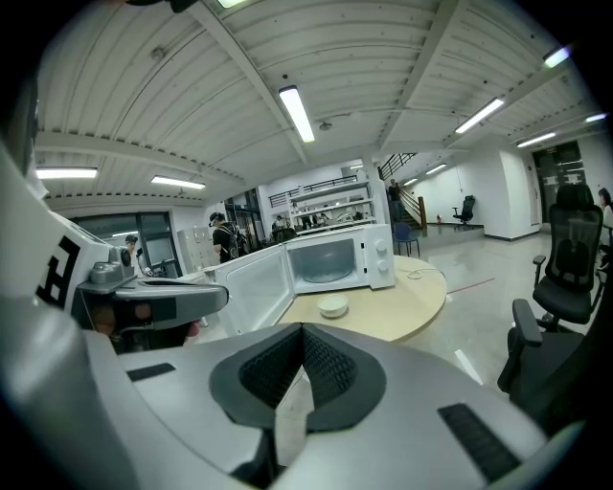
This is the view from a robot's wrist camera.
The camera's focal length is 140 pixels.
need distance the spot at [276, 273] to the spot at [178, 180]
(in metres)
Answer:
Measured point to point, the spot at [276, 273] and the spot at [178, 180] are 3.05 m apart.
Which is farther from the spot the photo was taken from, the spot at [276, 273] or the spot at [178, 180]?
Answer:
Depth comparison of the spot at [276, 273] and the spot at [178, 180]: the farther is the spot at [178, 180].
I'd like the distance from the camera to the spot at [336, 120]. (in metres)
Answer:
From where the picture was taken, the spot at [336, 120] is about 2.02 m away.
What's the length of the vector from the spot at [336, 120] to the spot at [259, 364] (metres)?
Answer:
Between the spot at [336, 120] and the spot at [259, 364], the distance is 3.12 m.
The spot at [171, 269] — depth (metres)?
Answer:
Seen from the camera, the spot at [171, 269] lies at a depth of 3.58 m.
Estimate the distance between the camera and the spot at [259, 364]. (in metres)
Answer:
The image puts the spot at [259, 364] at a depth of 0.06 m.
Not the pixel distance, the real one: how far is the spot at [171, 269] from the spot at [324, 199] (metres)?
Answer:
The spot at [171, 269] and the spot at [324, 199] sit about 5.03 m from each other.
